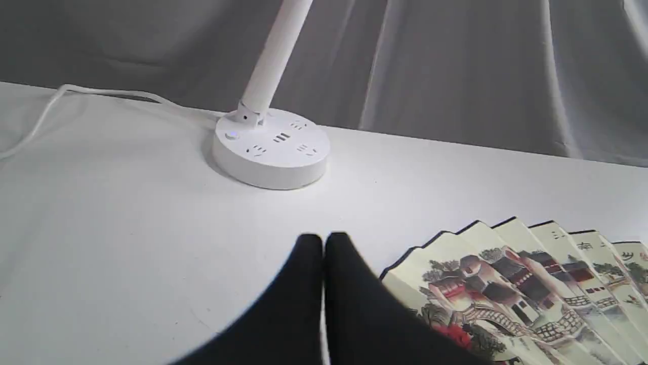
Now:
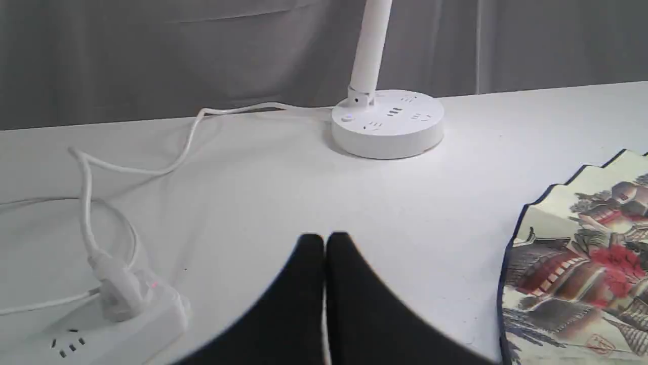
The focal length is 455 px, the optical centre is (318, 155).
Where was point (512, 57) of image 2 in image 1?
[400, 87]
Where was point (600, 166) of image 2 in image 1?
[455, 232]
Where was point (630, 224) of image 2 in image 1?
[469, 301]
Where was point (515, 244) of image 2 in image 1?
hidden
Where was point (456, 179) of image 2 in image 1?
[327, 224]
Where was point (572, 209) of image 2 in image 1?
[424, 277]
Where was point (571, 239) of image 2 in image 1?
[418, 312]
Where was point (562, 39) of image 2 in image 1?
[445, 81]
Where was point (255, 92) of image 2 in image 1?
[138, 58]
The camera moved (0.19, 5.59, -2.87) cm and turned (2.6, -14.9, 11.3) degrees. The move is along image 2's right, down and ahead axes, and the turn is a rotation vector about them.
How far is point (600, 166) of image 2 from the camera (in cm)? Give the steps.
Match in image 1: (455, 232)
Lens distortion: small
Corrected for the turn = (455, 232) rotated by (-2.6, 14.9, -11.3) degrees = (617, 220)
Shift in y = 220 - 166 = 54 px
Pixels from centre = 220 - 155 = 65 px
Depth = (focal length * move down - pixels from centre * move ahead) / shift = (455 * 5.59 - 65 * (-2.87)) / 54 = (2543.45 - (-186.55)) / 54 = 2730 / 54 = 50.6 cm
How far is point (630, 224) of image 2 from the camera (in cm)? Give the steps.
Match in image 1: (469, 301)
Lens distortion: small
Corrected for the turn = (469, 301) rotated by (-2.6, 14.9, -11.3) degrees = (654, 296)
Shift in y = 296 - 224 = 72 px
Pixels from centre = 296 - 155 = 141 px
Depth = (focal length * move down - pixels from centre * move ahead) / shift = (455 * 5.59 - 141 * (-2.87)) / 72 = (2543.45 - (-404.67)) / 72 = 2948.12 / 72 = 40.9 cm
